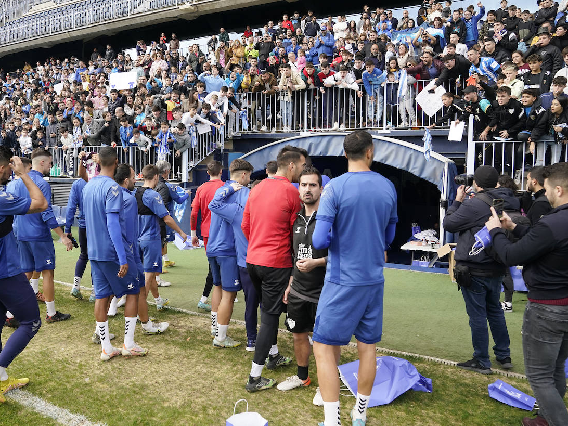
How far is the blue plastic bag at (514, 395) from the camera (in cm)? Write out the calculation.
Edge pixels: (488, 385), (533, 408)
Actual span ≈ 39.7 cm
Span in pixels = √((533 − 488)² + (408 − 385)²) = 51 px
Focal length ≈ 490 px
Distance = focal length × actual span / span in pixels = 490 × 39.7 / 51 = 381.4 cm
